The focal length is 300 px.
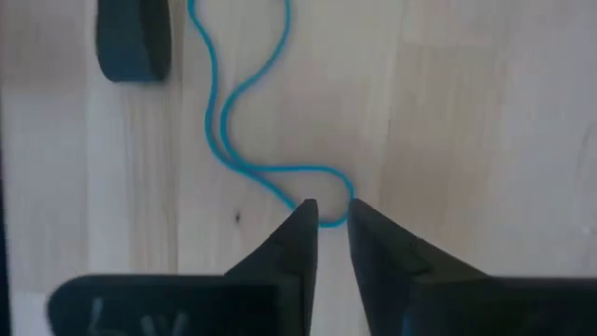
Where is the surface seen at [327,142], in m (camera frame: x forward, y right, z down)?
(0.138, 0.014, -0.011)

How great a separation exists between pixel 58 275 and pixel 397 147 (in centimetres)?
18.5

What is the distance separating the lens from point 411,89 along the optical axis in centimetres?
13.2

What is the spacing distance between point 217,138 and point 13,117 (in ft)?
0.336

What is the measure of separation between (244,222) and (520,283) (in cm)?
12.3

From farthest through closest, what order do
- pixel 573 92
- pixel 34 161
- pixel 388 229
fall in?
pixel 34 161
pixel 573 92
pixel 388 229

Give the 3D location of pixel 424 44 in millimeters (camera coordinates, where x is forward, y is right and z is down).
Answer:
(129, 55, -53)

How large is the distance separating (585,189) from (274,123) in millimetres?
141

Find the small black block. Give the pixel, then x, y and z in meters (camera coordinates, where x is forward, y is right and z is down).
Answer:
[132, 39], at (0.120, -0.065, -0.051)

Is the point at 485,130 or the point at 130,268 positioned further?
the point at 130,268

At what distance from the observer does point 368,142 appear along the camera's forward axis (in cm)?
13.6

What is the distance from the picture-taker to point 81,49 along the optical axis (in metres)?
0.140

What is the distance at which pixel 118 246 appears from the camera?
15.3 centimetres

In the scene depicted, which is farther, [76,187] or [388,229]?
[76,187]

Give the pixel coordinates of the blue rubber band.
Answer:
(225, 118)

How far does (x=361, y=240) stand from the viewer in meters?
0.086

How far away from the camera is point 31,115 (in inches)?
5.76

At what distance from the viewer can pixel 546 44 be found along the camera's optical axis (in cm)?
12.5

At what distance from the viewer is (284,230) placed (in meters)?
0.079
